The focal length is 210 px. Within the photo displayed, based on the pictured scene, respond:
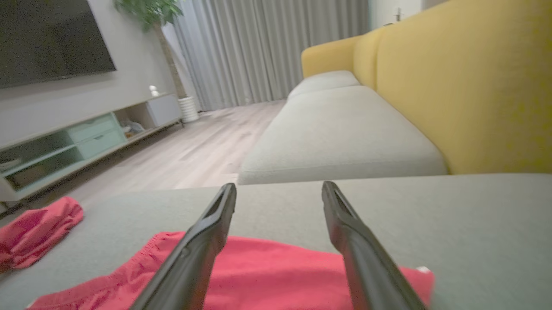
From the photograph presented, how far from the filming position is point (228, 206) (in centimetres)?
9.7

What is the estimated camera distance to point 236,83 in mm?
3720

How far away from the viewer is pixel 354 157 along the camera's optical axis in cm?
54.3

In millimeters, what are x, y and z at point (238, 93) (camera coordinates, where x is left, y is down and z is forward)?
(681, -1422, 3801)

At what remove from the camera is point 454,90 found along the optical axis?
489 mm

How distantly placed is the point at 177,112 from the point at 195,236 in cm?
330.6

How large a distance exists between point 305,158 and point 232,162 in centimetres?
107.4

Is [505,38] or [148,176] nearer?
[505,38]

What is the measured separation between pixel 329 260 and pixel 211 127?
279.7cm

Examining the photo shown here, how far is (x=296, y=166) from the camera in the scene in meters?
0.579

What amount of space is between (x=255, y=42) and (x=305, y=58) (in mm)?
1147

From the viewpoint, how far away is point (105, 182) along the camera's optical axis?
1739 millimetres

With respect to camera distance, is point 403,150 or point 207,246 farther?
point 403,150

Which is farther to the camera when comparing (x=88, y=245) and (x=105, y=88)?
(x=105, y=88)

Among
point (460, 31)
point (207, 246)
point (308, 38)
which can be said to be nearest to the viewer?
point (207, 246)

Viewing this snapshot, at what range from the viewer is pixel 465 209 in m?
0.273

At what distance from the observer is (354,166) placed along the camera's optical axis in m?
0.533

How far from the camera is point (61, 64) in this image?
1.869 meters

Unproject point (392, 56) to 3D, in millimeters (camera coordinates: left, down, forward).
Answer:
(-547, -549, 985)

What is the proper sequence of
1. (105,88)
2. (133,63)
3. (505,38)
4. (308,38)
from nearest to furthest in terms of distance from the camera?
(505,38)
(105,88)
(133,63)
(308,38)

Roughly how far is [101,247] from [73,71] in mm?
2581

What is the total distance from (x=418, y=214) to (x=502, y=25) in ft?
1.280

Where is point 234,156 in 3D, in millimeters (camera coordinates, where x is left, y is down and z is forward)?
(329, -125, 1670)
